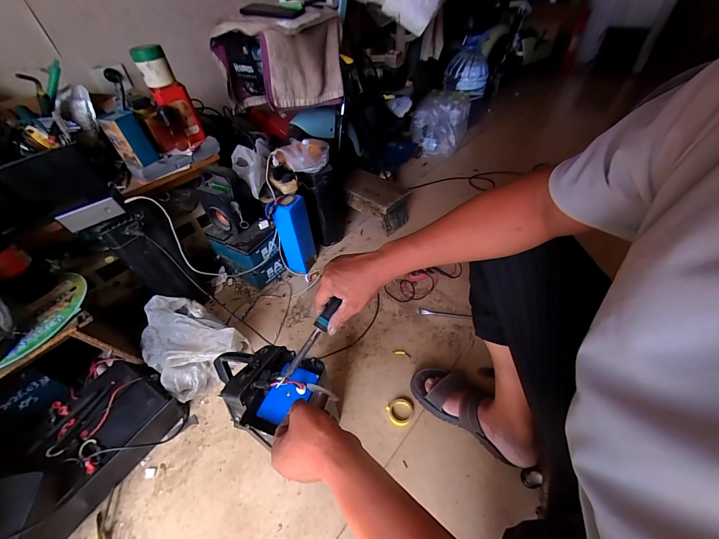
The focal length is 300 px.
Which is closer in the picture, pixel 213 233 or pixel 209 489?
pixel 209 489

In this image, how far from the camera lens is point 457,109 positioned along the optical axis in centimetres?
176.3

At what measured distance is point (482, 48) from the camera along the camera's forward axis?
6.555 ft

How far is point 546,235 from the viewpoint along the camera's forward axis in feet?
1.308

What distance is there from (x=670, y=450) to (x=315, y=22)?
1.124 meters

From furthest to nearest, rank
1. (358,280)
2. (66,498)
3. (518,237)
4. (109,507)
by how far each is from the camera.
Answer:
(109,507)
(66,498)
(358,280)
(518,237)

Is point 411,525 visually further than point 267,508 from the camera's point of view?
No

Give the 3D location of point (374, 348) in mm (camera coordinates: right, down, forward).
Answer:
(42, 225, 861)

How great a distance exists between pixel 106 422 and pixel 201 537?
32.0cm

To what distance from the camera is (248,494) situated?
649 millimetres

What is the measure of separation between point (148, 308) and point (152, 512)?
0.438 m

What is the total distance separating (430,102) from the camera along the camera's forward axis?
1.754 meters

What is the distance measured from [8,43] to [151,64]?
397 millimetres

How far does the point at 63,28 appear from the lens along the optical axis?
95.1 cm

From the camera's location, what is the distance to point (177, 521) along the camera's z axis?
622 millimetres

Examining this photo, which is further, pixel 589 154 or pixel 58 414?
pixel 58 414

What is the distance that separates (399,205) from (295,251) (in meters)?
0.444

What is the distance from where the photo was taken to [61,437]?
25.72 inches

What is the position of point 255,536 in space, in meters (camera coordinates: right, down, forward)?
(-0.206, 0.529, 0.597)

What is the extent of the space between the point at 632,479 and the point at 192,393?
83.8 centimetres

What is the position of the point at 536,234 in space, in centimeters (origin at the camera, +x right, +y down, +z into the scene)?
(23.2, -4.5, 39.6)

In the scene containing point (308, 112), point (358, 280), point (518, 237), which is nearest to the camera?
point (518, 237)

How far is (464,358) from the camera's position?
2.740 ft
